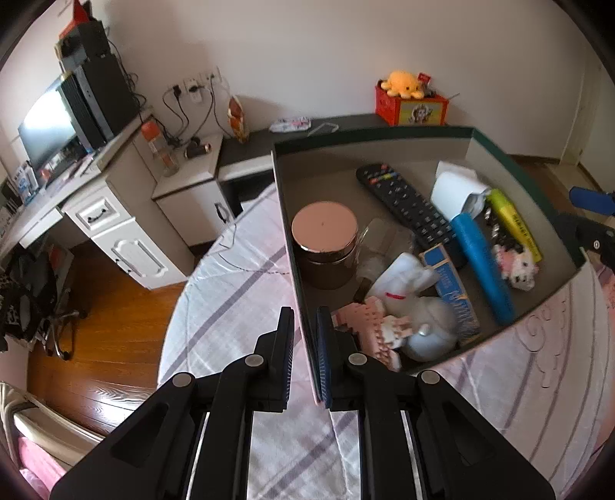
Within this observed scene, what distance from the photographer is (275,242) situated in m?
0.221

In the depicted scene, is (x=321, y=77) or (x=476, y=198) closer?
(x=476, y=198)

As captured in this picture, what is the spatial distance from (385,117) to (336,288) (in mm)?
1121

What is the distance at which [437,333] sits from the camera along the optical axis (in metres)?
0.113

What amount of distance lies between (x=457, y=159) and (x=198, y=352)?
387 millimetres

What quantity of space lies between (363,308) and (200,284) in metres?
0.149

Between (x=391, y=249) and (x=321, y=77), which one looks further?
(x=321, y=77)

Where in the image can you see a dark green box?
(295, 265)

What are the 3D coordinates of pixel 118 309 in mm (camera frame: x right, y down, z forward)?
(-1042, 319, 1029)

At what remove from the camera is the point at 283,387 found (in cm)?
6.7

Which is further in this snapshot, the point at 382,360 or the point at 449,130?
the point at 449,130

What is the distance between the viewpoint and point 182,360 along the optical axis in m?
0.163

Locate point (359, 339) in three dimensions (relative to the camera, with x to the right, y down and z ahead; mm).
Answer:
(33, 49, 126)

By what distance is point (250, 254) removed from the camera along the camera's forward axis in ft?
0.710

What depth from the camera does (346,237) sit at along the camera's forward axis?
0.148 metres

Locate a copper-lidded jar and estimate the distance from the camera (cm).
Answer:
[324,246], 14.6 cm

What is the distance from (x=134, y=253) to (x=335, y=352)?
104.2 centimetres

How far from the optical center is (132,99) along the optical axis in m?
0.678

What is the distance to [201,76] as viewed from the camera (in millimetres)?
770
